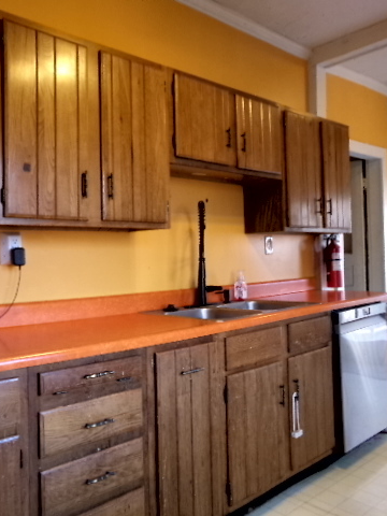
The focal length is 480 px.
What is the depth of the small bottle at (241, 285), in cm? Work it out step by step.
Edge pixels: (240, 270), (240, 300)
Actual size ≈ 18.1 cm
Size in the image = 300 - 270 = 30 px
Depth = focal length × actual size / size in the image = 480 × 18.1 / 30 = 289.6 cm
